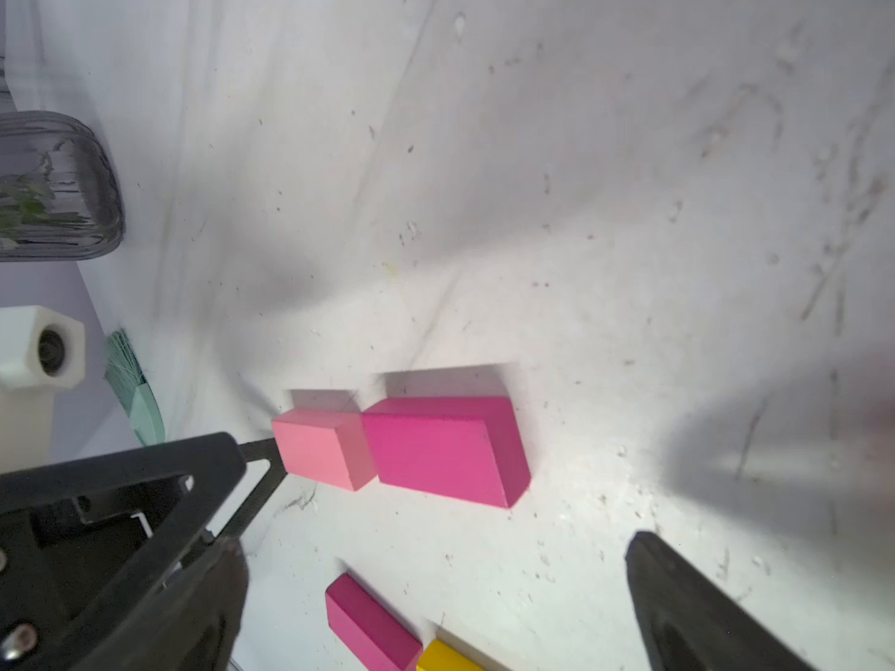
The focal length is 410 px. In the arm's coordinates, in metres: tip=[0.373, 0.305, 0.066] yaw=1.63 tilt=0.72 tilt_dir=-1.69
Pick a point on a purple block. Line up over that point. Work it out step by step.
Purple block: pixel (446, 445)
Spot straight below the gripper: (516, 475)
Gap right in the picture ≈ -0.022 m
Gap up in the picture ≈ 0.001 m
Picture right, in the arm's axes = (cos(yaw), sin(yaw)) = (cos(1.63), sin(1.63)) = (-0.059, 0.998)
Picture up, in the arm's axes = (-sin(yaw), cos(yaw)) = (-0.998, -0.059)
Move = gap right × picture right + gap up × picture up = -0.022 × (-0.059, 0.998) + 0.001 × (-0.998, -0.059) = (0.000, -0.022) m
Target = tip + move = (0.373, 0.305) + (0.000, -0.022) = (0.373, 0.283) m
Distance to move = √(0.000² + (-0.022)²) = 0.022 m
Lined up before the move (within 0.02 m)? 0.022 ≥ 0.02, so no
